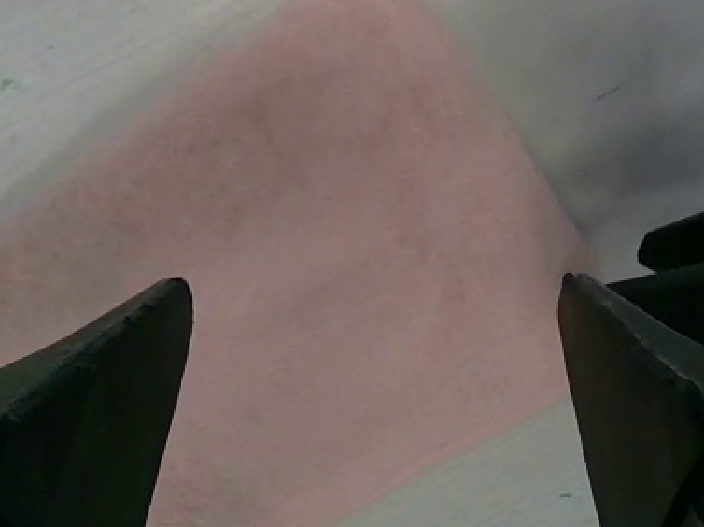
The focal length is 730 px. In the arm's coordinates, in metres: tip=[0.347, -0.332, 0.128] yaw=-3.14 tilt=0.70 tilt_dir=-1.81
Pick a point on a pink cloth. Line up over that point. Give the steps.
Pink cloth: pixel (370, 240)
Where the gripper would land: (325, 179)
Offset right in the image ≈ 0.017 m
Offset up in the image ≈ -0.023 m
Image right, in the arm's axes = (cos(yaw), sin(yaw)) = (cos(-3.14), sin(-3.14)) = (-1.000, -0.002)
Image up, in the arm's axes = (-sin(yaw), cos(yaw)) = (0.002, -1.000)
Move = offset right × image right + offset up × image up = 0.017 × (-1.000, -0.002) + (-0.023) × (0.002, -1.000) = (-0.017, 0.023) m
New position = tip + move = (0.347, -0.332) + (-0.017, 0.023) = (0.330, -0.309) m
Length of the move = √((-0.017)² + 0.023²) = 0.029 m
Lined up before moving (within 0.02 m)? 0.029 ≥ 0.02, so no
